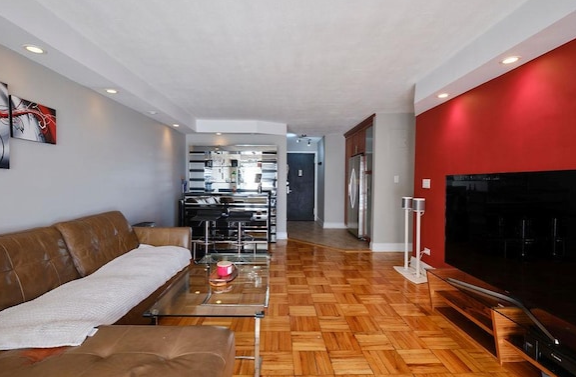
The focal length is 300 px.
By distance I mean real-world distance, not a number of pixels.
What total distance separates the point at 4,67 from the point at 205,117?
355cm

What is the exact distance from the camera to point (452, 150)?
3360 millimetres

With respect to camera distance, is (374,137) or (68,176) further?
(374,137)

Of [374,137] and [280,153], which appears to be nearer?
[374,137]

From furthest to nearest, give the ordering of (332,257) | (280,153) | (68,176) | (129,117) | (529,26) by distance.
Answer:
1. (280,153)
2. (332,257)
3. (129,117)
4. (68,176)
5. (529,26)

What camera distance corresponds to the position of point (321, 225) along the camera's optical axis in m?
7.97

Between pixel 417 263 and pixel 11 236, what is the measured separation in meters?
3.93

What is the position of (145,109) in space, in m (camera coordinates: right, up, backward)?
(-1.87, 1.03, -3.90)

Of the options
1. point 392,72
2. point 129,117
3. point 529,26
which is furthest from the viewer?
point 129,117

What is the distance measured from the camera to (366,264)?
4397 millimetres

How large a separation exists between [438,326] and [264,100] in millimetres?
3444

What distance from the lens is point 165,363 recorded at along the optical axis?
46.8 inches

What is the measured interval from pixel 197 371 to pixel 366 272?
3.24 m

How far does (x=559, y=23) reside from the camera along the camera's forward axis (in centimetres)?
176

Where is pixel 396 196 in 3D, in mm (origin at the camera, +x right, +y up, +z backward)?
(1846, -139, -5108)

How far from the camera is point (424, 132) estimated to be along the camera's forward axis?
4.00 meters

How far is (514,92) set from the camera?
2449 millimetres

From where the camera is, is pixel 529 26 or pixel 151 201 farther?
pixel 151 201

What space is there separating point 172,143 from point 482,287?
16.4 feet

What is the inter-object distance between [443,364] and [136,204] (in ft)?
12.3

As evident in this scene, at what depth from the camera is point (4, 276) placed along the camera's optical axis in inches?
65.8

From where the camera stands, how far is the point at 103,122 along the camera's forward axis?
10.7 ft

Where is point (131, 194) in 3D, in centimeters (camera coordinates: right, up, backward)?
(-201, -8, -379)
